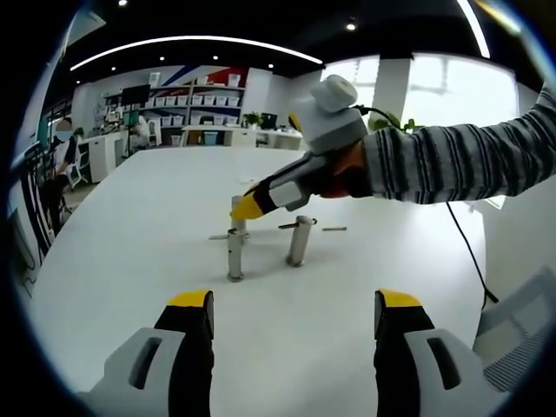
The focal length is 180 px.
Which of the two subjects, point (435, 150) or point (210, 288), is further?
point (210, 288)

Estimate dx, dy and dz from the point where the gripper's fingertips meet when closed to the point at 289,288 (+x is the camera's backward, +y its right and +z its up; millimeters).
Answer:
(-78, -4, -26)

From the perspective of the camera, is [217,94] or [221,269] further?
[217,94]

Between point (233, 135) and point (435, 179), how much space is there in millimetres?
2910

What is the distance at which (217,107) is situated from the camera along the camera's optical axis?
164.12 inches

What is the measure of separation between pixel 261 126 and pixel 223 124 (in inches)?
68.04

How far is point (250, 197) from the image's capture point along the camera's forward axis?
207 mm

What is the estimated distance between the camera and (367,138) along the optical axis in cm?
16.7

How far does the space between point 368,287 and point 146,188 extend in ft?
1.591

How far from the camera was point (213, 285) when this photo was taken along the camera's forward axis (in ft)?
0.575

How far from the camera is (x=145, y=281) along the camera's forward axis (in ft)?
0.481

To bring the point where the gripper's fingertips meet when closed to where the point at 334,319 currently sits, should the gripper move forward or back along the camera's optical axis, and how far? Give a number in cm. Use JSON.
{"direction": "forward", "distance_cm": 4.7}

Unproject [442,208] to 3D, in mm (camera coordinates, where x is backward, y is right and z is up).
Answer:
(-733, 814, 25)

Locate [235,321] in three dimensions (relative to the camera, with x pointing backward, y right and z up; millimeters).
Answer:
(-143, -50, -101)

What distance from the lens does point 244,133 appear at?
2662mm

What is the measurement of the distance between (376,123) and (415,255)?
2.332 ft

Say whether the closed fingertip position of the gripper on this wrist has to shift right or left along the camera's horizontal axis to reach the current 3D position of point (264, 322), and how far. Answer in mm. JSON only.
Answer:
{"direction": "left", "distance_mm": 27}

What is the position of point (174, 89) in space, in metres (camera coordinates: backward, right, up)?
(-3.436, -3.168, 3.386)

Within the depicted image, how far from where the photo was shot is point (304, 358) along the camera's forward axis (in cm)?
12.1

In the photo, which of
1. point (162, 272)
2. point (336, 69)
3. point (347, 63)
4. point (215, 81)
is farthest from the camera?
point (215, 81)

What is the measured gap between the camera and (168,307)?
0.238 ft

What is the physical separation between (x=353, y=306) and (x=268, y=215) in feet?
0.715

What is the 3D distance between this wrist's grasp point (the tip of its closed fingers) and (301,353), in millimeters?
64

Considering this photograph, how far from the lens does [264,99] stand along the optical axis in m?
4.808

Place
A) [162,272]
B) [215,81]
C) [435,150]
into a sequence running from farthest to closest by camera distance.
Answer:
[215,81] > [162,272] > [435,150]

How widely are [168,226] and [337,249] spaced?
26.9 cm

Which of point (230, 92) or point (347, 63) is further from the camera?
point (230, 92)
